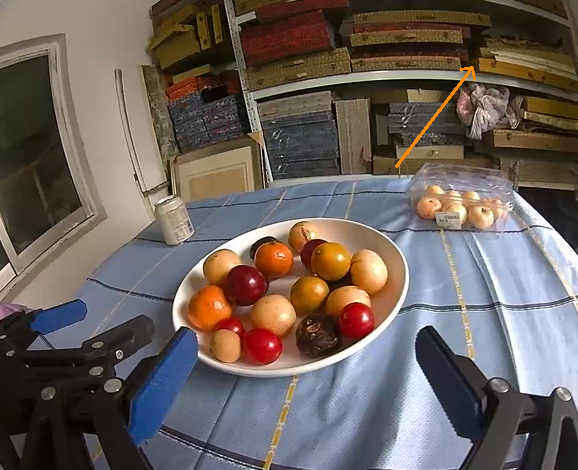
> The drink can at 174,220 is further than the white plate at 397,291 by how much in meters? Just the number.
0.254
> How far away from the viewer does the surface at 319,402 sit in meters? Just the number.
0.175
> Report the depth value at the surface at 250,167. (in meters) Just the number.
1.358
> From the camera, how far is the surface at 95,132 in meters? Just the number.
1.089
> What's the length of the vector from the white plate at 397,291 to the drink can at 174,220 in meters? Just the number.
0.415
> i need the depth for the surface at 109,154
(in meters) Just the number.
1.194
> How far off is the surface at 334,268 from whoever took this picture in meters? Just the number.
0.242
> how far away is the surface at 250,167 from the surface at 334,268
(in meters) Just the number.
1.207
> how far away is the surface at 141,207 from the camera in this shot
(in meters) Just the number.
1.426
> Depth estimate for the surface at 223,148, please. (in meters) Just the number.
1.374
